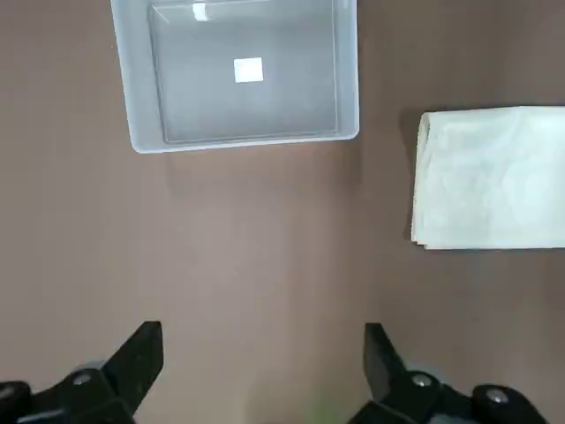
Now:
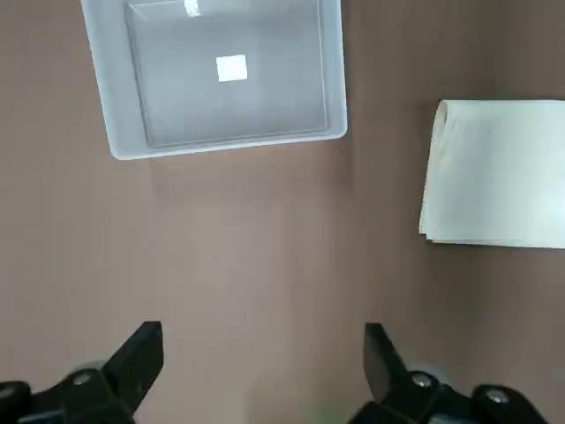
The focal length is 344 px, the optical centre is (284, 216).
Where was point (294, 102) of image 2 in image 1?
[307, 103]
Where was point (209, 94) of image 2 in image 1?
[226, 94]
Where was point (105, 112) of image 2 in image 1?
[128, 108]
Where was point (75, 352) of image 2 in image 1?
[85, 343]
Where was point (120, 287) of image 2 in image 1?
[132, 279]
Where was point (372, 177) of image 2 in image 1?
[380, 178]
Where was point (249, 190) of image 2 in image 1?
[261, 187]
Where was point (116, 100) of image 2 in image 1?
[137, 97]
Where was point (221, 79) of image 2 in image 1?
[237, 80]
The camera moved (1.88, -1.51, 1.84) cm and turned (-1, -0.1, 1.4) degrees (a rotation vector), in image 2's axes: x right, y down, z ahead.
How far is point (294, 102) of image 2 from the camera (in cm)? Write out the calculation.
Same point in image 1: (307, 103)
Lens distortion: small
Corrected for the turn = (307, 103) rotated by (1, 0.1, -1.4) degrees = (305, 96)
Shift in x = 305 - 294 = 11 px
Pixels from centre = 305 - 284 = 21 px
Depth = (focal length * move right - pixels from centre * move ahead) / shift = (344 * 1.88 - 21 * 1.84) / 11 = (646.72 - 38.64) / 11 = 608.08 / 11 = 55.3 cm
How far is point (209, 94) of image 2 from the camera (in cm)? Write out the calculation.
Same point in image 1: (226, 94)
Lens distortion: small
Corrected for the turn = (226, 94) rotated by (1, 0.1, -1.4) degrees = (223, 89)
Shift in x = 223 - 209 = 14 px
Pixels from centre = 223 - 284 = -61 px
Depth = (focal length * move right - pixels from centre * move ahead) / shift = (344 * 1.88 - (-61) * 1.84) / 14 = (646.72 - (-112.24)) / 14 = 758.96 / 14 = 54.2 cm
